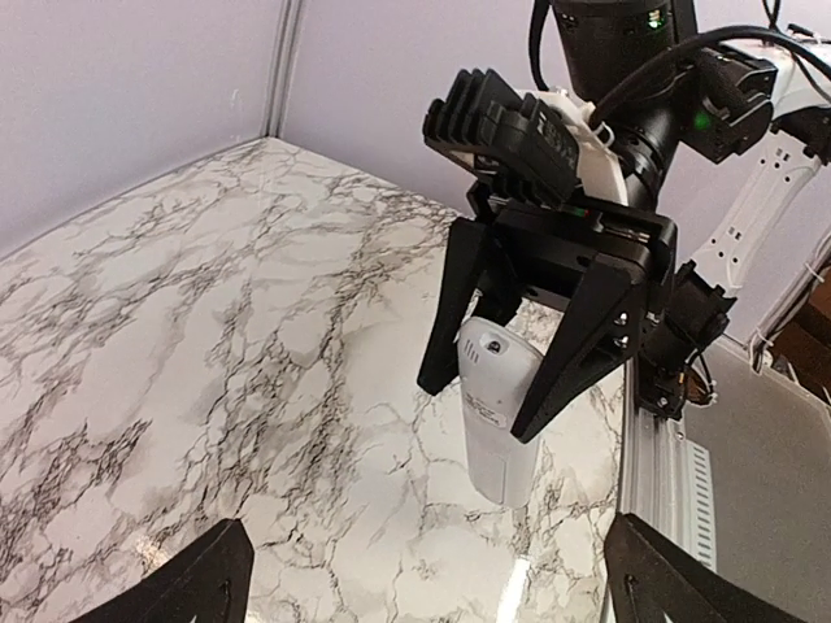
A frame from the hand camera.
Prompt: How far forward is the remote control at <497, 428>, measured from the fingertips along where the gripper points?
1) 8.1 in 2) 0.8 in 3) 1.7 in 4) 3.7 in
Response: 4

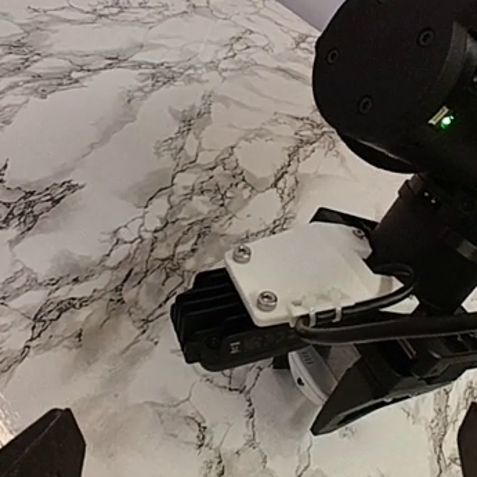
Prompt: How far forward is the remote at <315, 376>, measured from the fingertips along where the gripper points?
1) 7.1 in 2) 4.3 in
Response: 2

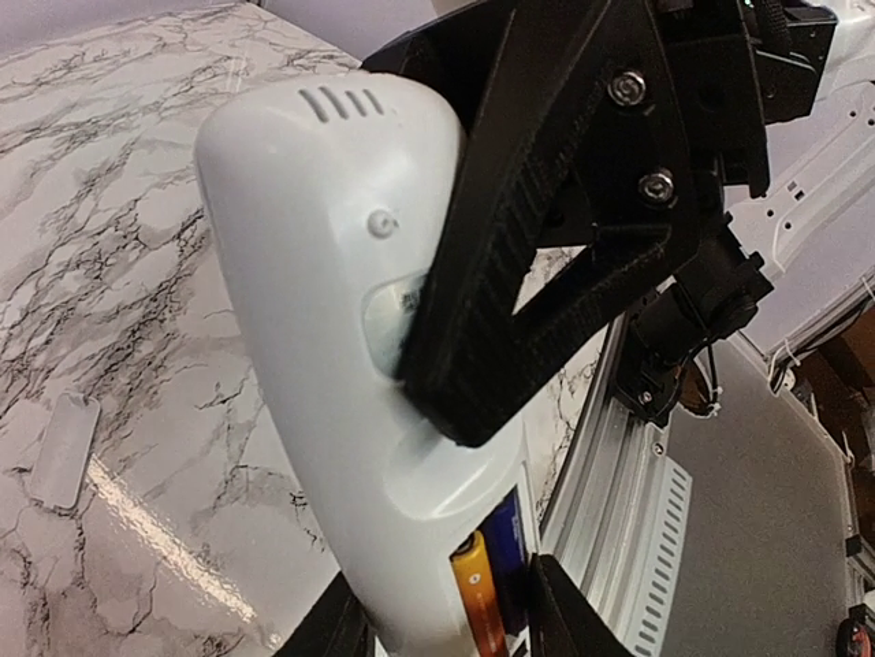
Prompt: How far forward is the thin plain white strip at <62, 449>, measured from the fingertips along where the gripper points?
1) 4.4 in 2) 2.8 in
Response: 2

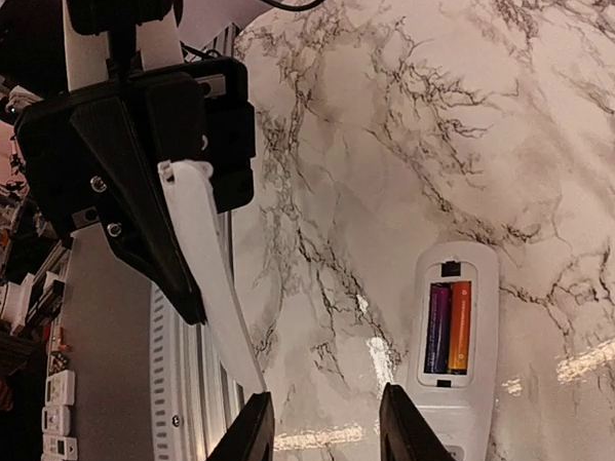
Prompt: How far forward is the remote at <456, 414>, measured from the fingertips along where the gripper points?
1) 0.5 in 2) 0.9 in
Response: 2

